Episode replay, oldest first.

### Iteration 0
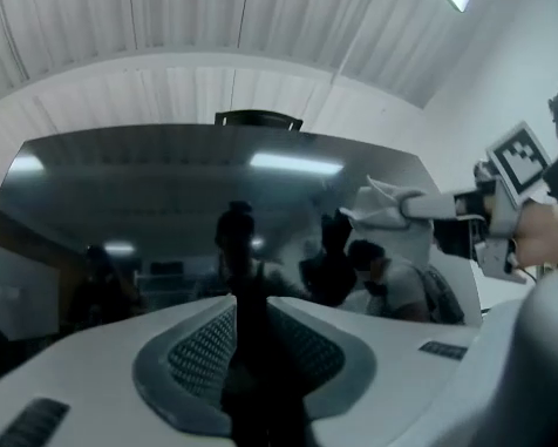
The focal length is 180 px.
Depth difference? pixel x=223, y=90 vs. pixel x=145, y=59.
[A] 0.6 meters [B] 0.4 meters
A

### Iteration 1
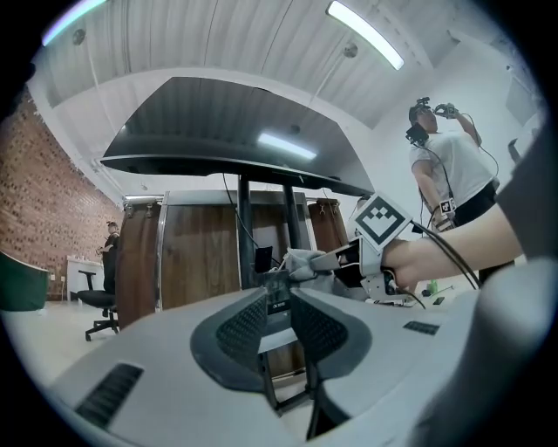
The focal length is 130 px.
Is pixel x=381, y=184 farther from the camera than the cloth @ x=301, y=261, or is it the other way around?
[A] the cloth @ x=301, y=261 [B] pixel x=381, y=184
B
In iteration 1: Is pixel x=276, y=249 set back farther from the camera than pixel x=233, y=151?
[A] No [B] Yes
B
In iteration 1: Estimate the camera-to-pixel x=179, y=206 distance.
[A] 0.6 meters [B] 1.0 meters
A
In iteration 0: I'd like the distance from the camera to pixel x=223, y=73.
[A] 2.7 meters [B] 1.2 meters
B
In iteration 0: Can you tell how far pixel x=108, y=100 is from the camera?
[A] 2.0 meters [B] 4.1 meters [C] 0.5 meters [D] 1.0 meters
D
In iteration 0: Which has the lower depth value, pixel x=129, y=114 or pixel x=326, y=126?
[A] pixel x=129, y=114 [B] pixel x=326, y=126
A
